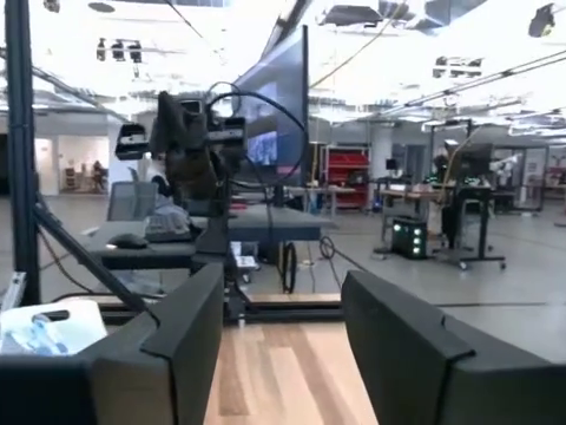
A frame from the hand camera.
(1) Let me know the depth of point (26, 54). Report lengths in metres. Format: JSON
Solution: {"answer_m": 0.646}
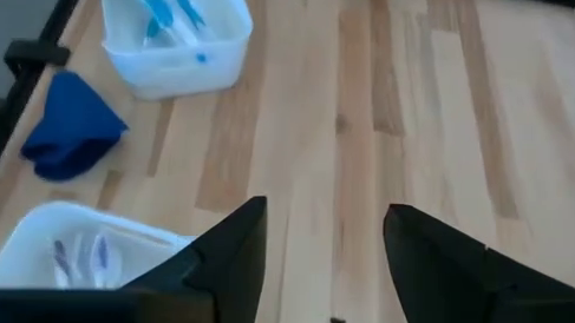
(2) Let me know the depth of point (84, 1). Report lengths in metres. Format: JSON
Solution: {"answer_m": 0.449}
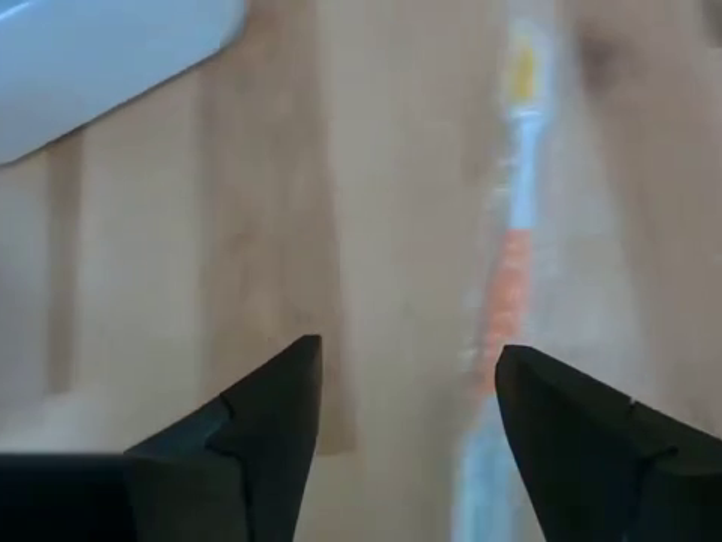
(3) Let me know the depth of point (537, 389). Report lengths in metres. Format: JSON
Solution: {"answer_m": 0.083}
